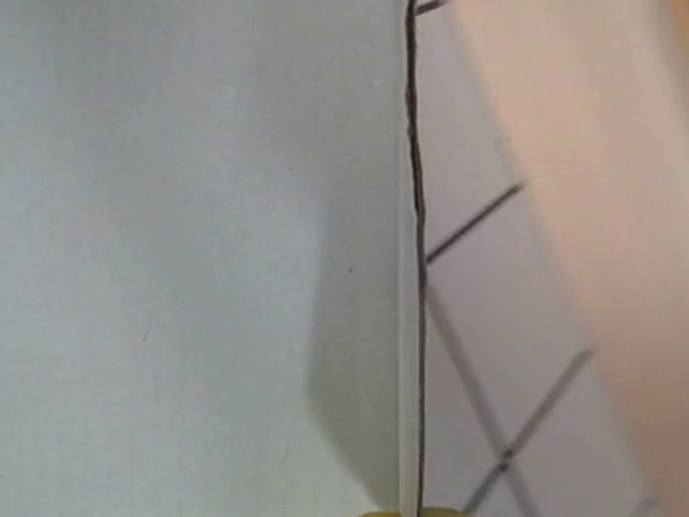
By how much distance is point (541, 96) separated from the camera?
0.370m

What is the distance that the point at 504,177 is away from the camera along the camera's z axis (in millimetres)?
387

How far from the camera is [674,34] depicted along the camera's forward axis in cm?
32.0

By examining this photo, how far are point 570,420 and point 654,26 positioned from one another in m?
0.195

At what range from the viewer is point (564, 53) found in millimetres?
353

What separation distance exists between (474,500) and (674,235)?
0.510 feet

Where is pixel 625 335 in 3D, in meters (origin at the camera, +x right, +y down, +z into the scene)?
(0.148, 0.041, 0.398)

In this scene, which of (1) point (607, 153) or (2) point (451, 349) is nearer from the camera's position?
(2) point (451, 349)

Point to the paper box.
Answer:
(61, 282)

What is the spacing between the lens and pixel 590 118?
0.359 m

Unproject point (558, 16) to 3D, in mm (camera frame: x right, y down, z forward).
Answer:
(98, -110, 348)

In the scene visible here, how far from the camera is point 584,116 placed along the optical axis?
361mm

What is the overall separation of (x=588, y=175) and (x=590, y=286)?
6.2 cm

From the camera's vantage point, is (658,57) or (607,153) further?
(607,153)

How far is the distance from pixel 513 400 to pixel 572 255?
8.6 cm

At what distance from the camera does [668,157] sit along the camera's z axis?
34.4 cm

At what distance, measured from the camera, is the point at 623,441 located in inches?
16.70
